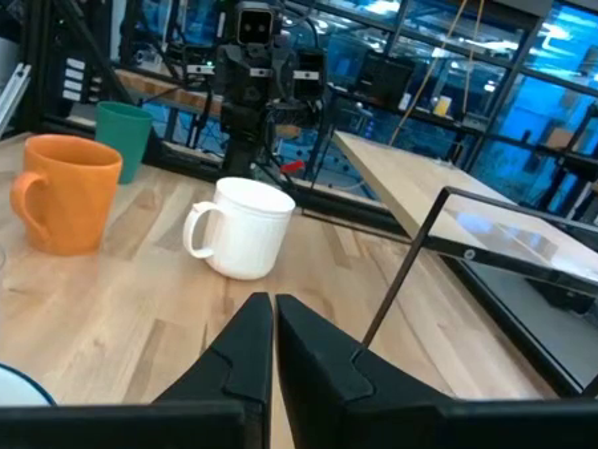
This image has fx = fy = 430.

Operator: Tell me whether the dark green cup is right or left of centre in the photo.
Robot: left
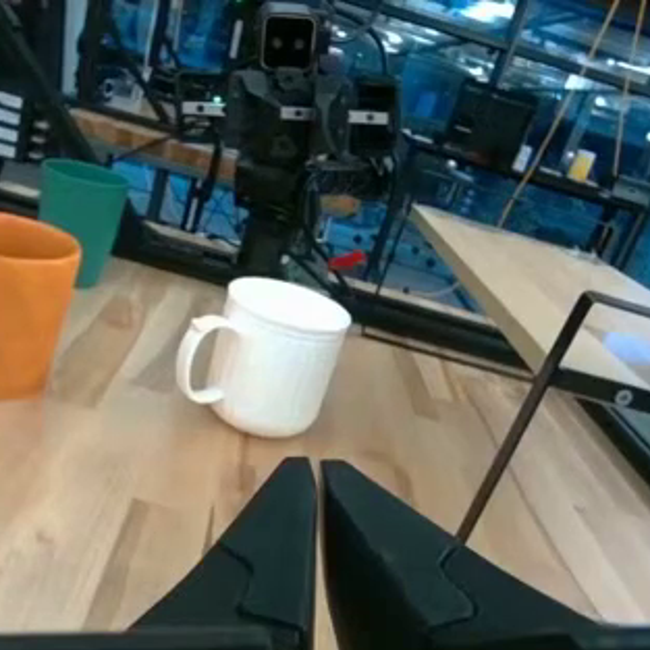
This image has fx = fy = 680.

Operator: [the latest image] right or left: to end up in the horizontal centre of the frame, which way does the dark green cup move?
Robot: right
